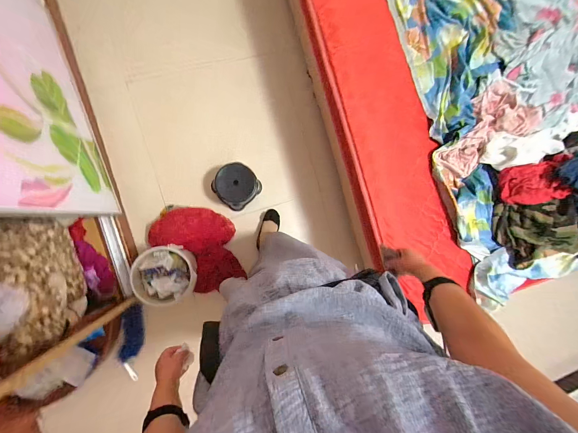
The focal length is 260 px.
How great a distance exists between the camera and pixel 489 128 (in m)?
0.934

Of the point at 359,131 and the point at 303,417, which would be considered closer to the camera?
the point at 303,417

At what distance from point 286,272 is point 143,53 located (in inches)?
51.41

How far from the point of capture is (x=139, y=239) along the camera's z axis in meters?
1.342

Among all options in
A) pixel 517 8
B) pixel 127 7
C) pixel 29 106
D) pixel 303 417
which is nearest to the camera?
pixel 303 417

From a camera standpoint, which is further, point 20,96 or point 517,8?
point 517,8

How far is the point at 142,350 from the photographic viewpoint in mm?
1226

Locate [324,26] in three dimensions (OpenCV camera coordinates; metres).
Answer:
(0.129, -0.685, 0.924)

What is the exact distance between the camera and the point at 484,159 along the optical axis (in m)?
0.947

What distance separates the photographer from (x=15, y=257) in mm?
683

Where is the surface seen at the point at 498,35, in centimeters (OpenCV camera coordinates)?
(80.9, -70.0, 99.2)

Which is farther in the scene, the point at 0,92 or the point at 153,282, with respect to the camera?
the point at 153,282

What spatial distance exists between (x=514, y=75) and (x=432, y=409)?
1.297 m

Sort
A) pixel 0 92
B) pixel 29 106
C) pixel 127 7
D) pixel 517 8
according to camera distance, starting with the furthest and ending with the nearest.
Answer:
pixel 127 7 → pixel 517 8 → pixel 29 106 → pixel 0 92

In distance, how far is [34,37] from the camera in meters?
0.908

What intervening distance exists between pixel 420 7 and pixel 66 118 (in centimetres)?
139.1

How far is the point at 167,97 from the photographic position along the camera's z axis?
1.249 metres

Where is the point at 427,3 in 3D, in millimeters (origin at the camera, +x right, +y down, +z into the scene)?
(509, -782, 942)

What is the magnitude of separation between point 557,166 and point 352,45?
2.677 ft

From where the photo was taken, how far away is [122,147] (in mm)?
1310

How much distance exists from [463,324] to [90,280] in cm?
130.1

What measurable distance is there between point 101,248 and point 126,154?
1.639ft

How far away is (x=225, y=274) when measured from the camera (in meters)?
1.292
